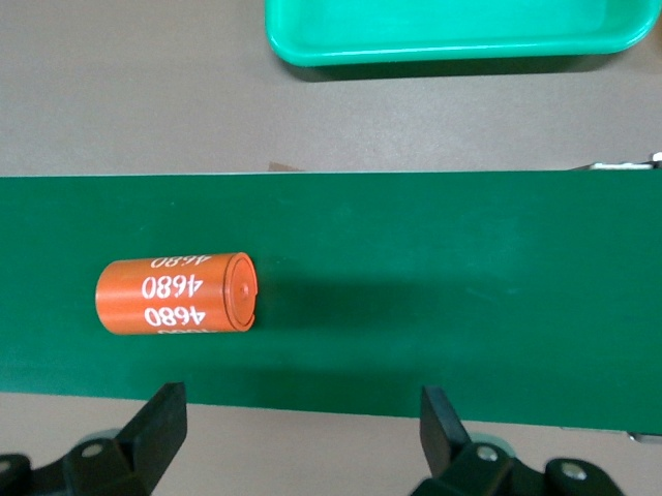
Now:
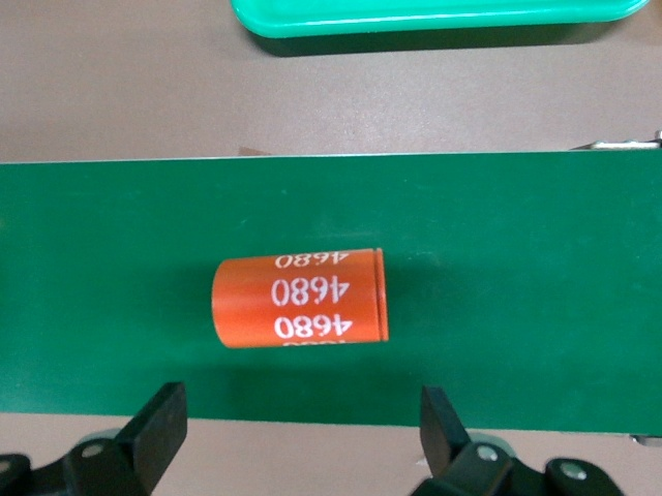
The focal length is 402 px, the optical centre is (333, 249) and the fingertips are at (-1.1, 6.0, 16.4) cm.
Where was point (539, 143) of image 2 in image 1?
[545, 161]
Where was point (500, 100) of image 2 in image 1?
[509, 123]
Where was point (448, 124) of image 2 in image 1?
[461, 144]
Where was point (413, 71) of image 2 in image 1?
[429, 96]
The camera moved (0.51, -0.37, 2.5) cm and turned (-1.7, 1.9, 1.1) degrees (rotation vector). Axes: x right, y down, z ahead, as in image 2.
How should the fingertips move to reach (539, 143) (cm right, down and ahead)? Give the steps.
Same point in image 1: (545, 161)
Lens distortion: small
Corrected for the turn = (545, 161) rotated by (1.7, -1.9, -1.1) degrees = (528, 146)
Shift in x = 528 - 539 = -11 px
Pixels from centre = 528 - 333 = 195 px
Depth = (focal length · move right - pixels from centre · move ahead) / shift = (402 · 0.51 - 195 · 2.5) / (-11) = (205.02 - 487.5) / (-11) = -282.48 / (-11) = 25.7 cm
Right of the camera ≈ 13.3 cm
Down from the camera ≈ -6.9 cm
Offset = (right, down, depth) - fingertips = (13.3, -6.9, 25.7) - (-1.1, 6.0, 16.4) = (14.4, -12.9, 9.3) cm
Between the fingers? no
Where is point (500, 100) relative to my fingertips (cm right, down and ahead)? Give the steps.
Same point in image 1: (509, 123)
Lens distortion: small
Corrected for the turn = (509, 123) rotated by (1.7, -1.9, -1.1) degrees = (492, 108)
Shift in x = 492 - 500 = -8 px, too small to triangulate
Estimated depth ≈ 26.3 cm
Right of the camera ≈ 11.0 cm
Down from the camera ≈ -9.9 cm
Offset = (right, down, depth) - fingertips = (11.0, -9.9, 26.3) - (-1.1, 6.0, 16.4) = (12.1, -15.9, 9.9) cm
Between the fingers? no
